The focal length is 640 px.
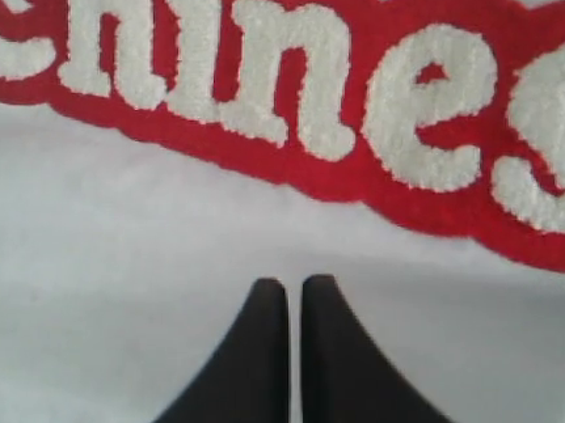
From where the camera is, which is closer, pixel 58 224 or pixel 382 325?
pixel 382 325

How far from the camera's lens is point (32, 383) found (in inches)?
11.18

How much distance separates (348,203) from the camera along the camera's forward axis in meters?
0.206

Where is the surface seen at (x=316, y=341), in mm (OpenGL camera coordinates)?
(5, -18, -94)

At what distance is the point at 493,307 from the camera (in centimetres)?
19.2

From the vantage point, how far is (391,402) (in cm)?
7.9

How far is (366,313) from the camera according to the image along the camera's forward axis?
0.211 m

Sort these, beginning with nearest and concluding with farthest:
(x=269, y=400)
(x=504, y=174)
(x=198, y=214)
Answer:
(x=269, y=400) < (x=504, y=174) < (x=198, y=214)

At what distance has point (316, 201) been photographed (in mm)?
211

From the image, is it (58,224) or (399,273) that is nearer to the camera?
(399,273)

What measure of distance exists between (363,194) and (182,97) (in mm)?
73

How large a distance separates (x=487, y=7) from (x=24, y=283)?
211 mm

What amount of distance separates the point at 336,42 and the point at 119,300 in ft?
0.430

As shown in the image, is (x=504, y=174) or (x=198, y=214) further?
(x=198, y=214)

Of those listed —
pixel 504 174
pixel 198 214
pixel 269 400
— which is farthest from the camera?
pixel 198 214

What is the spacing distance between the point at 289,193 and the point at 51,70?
0.357 feet

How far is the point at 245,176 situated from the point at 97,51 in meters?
0.075

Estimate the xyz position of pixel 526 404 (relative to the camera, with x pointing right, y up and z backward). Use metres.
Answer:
(0.070, -0.055, -0.193)

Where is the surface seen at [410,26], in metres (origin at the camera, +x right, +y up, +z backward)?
(0.038, 0.055, -0.187)

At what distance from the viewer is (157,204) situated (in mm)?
239

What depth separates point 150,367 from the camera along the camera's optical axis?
0.254 m

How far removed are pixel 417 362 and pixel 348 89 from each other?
8.8 centimetres

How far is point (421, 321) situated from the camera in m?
0.203
